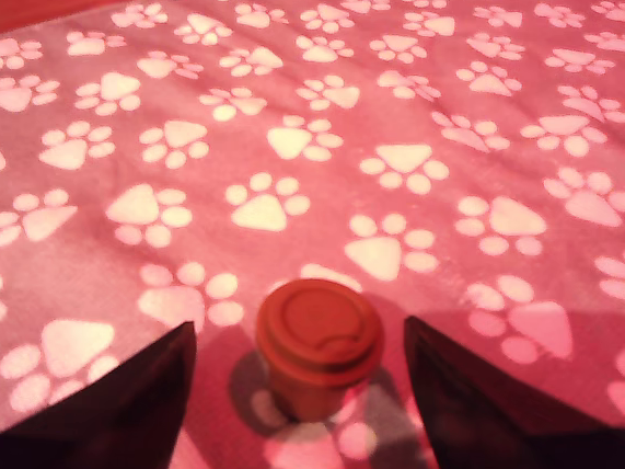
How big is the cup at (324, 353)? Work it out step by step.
True size ≈ 3.4 cm
Endpoints: (304, 280), (340, 407)
Size in the image = √((340 − 304)² + (407 − 280)²) = 132 px
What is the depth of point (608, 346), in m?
0.149
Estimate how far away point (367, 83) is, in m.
0.252
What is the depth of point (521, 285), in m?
0.165
